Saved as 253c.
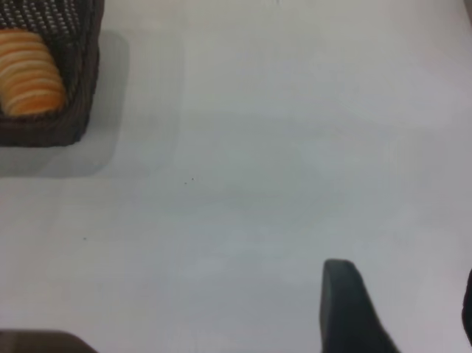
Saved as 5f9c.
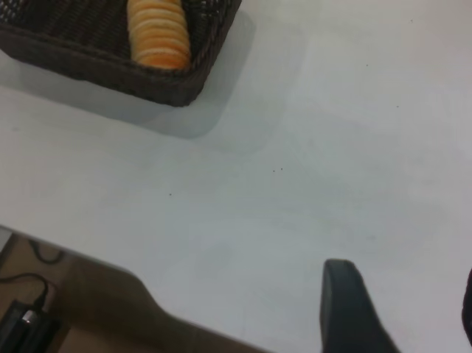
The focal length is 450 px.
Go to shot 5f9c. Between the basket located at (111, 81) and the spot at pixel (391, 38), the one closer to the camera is the basket located at (111, 81).
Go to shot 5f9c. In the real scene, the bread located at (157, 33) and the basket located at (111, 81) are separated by 0.070 meters, point to point.
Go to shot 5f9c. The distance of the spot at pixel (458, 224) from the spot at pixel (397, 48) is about 0.228 meters.
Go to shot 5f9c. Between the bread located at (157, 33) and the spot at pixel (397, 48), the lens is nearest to the bread located at (157, 33).
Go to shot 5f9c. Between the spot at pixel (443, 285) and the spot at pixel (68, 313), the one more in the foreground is the spot at pixel (443, 285).
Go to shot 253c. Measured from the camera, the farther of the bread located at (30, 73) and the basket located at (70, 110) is the bread.
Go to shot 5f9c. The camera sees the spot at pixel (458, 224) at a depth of 0.448 meters.
